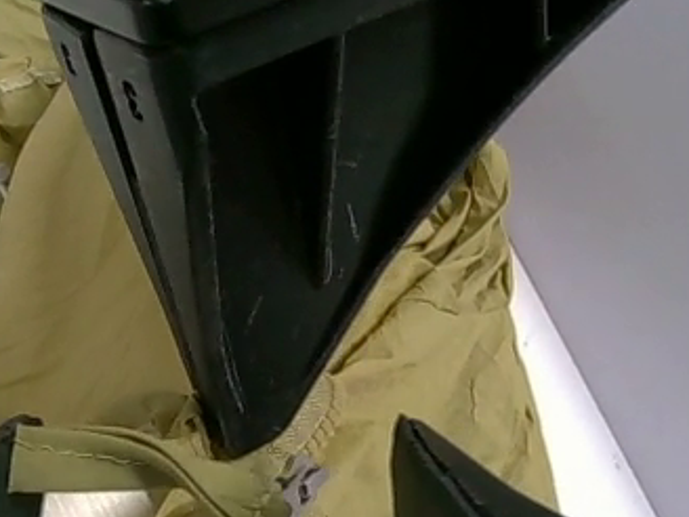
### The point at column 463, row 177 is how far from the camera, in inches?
25.1 inches

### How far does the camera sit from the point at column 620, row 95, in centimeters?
66.0 centimeters

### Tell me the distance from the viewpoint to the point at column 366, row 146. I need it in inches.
5.0 inches

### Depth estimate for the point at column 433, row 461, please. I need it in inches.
4.7 inches

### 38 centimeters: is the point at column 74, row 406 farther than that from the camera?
nope

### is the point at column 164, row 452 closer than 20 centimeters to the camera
yep

